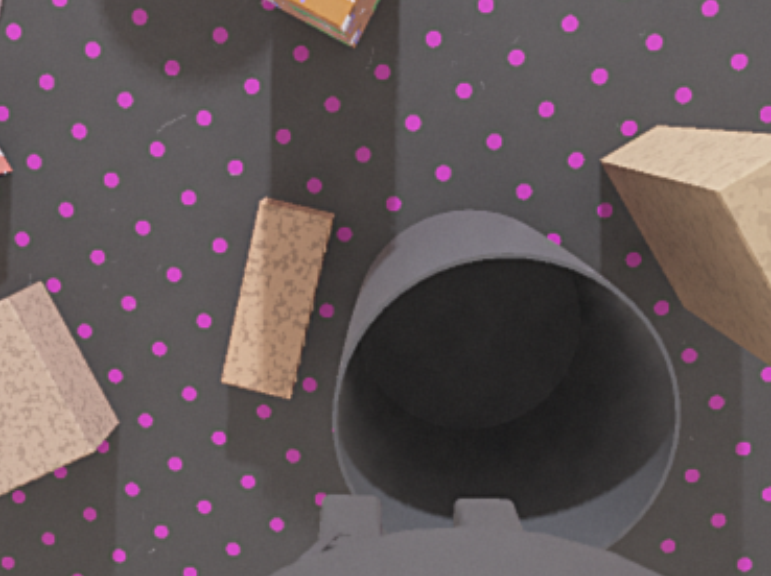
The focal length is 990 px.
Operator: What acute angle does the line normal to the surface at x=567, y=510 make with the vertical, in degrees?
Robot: 90 deg
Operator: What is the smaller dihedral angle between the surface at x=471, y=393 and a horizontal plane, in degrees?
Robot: 0 deg
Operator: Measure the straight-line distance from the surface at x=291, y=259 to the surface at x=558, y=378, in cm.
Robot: 12.4 centimeters
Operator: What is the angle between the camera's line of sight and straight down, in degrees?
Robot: 10 deg
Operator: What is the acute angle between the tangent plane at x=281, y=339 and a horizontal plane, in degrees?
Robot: 0 deg
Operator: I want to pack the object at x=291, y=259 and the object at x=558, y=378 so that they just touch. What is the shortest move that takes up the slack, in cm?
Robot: 1.7 centimeters
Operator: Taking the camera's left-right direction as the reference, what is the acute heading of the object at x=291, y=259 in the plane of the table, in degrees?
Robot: 76 deg
